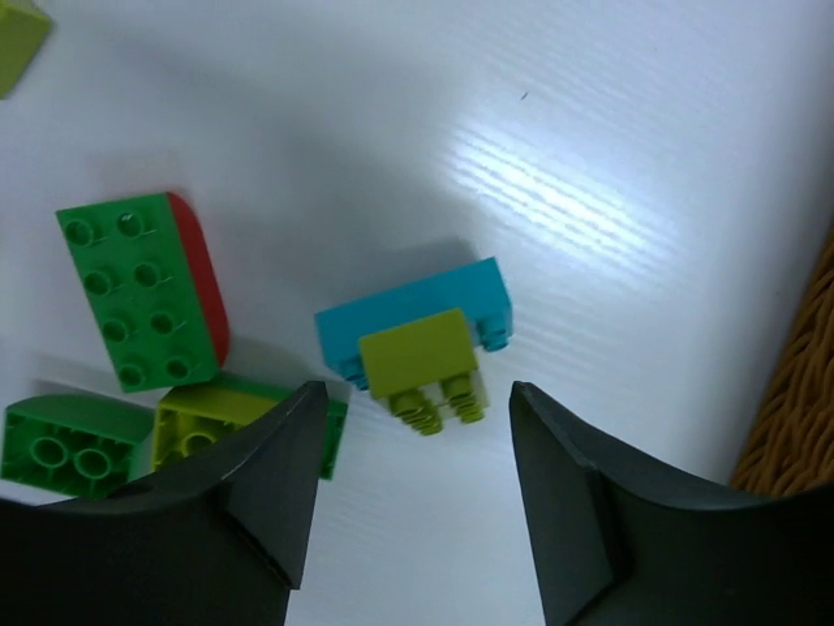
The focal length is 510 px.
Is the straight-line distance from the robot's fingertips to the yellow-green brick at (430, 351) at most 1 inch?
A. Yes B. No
A
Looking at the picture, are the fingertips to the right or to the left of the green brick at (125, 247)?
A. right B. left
A
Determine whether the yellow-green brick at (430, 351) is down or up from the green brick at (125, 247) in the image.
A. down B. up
A
